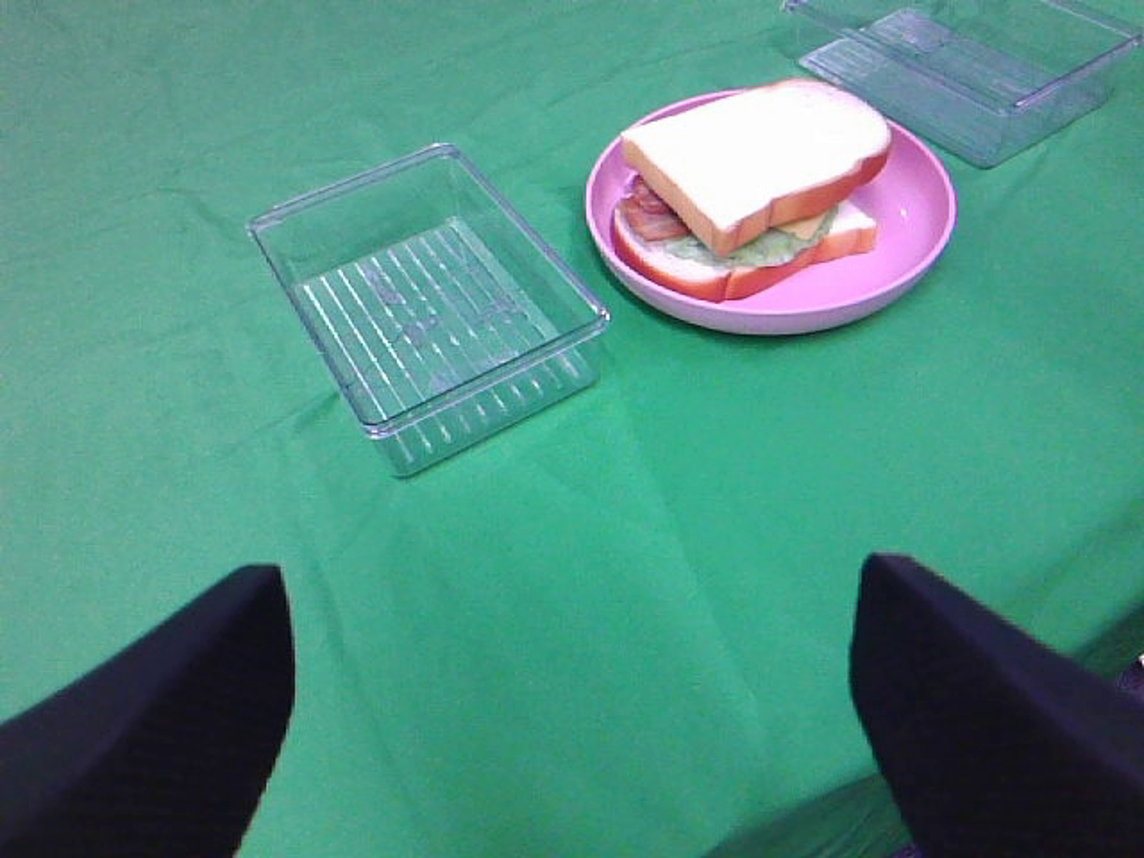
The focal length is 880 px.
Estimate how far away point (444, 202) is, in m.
0.562
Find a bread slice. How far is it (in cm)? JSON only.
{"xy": [757, 159], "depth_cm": 49.3}
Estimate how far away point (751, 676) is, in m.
0.361
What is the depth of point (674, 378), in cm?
46.9
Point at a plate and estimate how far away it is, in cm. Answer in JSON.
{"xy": [912, 201], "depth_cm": 52.8}
